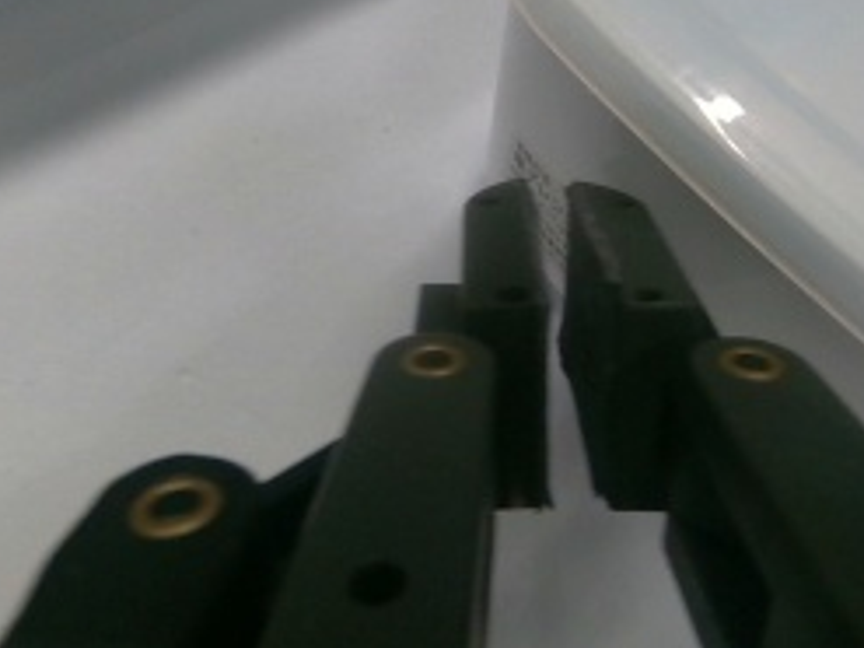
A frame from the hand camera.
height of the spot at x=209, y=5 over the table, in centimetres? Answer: 0.0
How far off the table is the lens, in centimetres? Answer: 12.5
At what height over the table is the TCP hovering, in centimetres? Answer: 2.9
